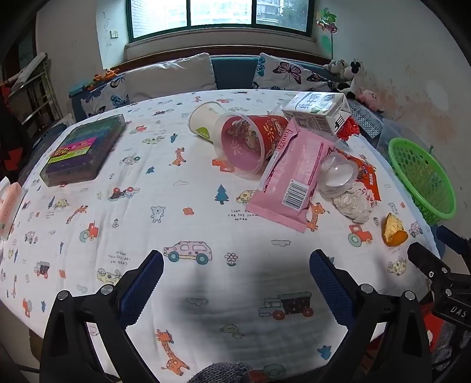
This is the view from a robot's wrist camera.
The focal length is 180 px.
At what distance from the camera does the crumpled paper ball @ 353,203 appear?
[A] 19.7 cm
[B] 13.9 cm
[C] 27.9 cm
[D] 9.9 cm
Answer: A
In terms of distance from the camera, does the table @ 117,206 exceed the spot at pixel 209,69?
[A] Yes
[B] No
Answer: B
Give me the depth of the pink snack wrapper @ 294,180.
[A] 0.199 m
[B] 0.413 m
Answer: A
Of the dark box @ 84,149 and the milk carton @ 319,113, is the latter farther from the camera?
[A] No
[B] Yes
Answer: A
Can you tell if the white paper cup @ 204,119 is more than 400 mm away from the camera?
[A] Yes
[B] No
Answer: B
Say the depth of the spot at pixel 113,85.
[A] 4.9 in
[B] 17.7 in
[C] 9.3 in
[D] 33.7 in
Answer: D
